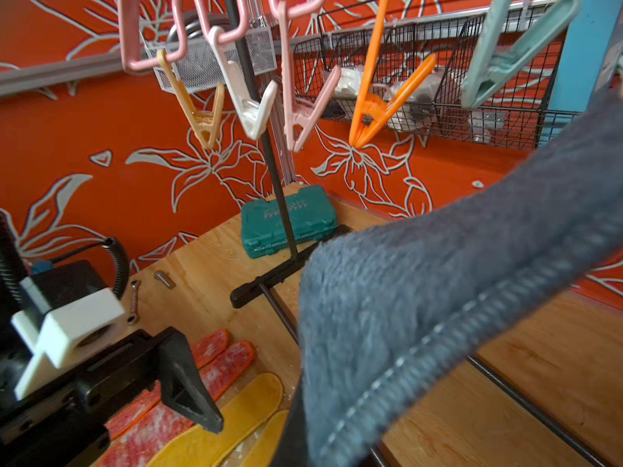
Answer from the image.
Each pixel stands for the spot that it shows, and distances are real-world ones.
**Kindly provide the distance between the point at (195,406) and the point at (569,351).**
0.504 m

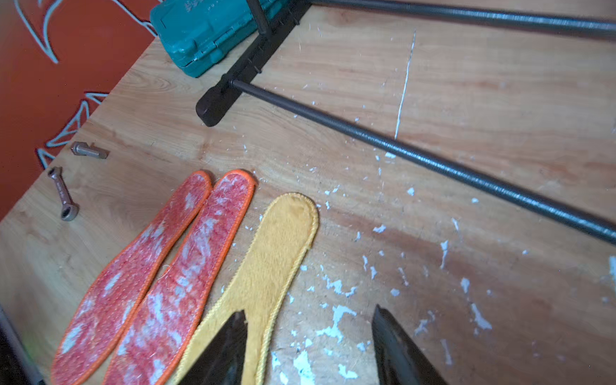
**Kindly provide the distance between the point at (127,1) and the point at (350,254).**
0.681 m

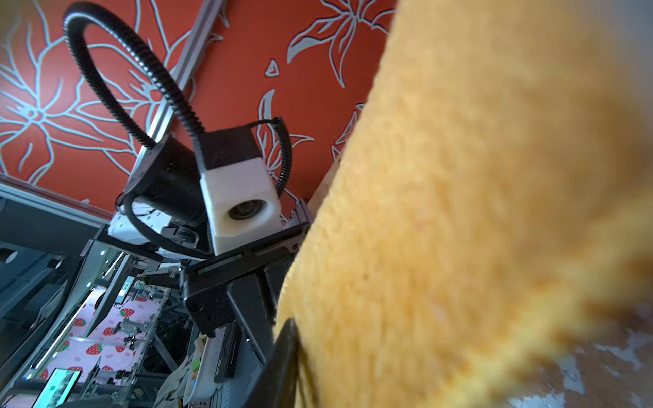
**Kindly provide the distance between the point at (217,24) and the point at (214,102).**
0.157 m

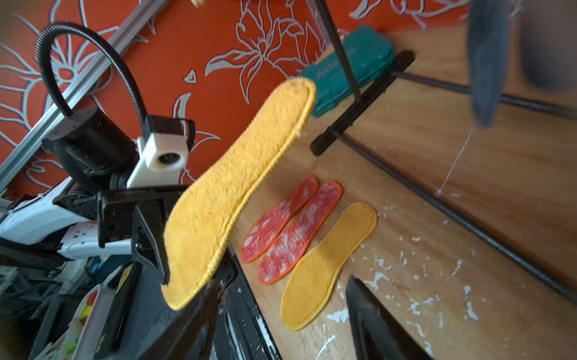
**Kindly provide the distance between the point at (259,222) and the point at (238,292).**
0.146 m

